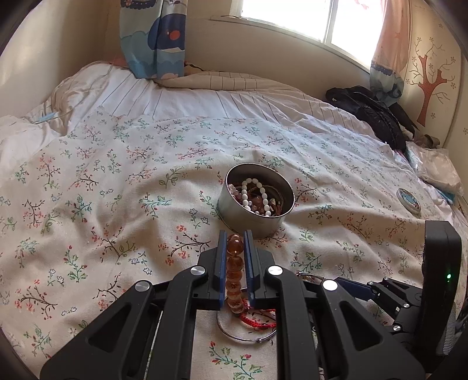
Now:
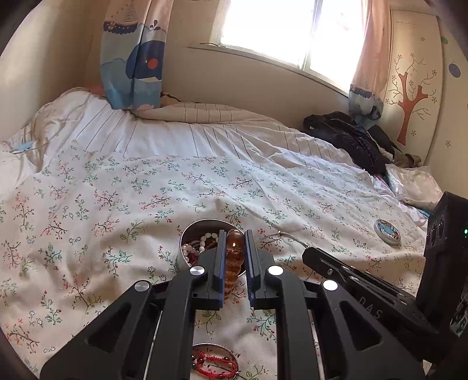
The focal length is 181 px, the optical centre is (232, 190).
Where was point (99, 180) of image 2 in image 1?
[130, 137]
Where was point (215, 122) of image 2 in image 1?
[241, 89]
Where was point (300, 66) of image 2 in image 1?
[321, 40]
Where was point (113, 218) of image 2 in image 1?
[150, 167]
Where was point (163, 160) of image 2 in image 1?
[194, 120]
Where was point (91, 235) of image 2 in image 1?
[125, 185]
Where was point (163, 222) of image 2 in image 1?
[204, 168]
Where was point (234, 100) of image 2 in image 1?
[258, 69]
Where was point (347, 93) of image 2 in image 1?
[368, 69]
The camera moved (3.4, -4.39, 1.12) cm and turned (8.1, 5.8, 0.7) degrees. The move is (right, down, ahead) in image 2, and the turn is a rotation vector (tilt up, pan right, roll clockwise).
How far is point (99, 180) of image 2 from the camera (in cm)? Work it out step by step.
Same point in image 1: (130, 137)
Lens distortion: too large to triangulate
Estimated depth ≈ 31.7 cm
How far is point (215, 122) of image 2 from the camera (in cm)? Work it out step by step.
Same point in image 1: (241, 89)
Lens distortion: too large to triangulate
Estimated depth ≈ 80.0 cm
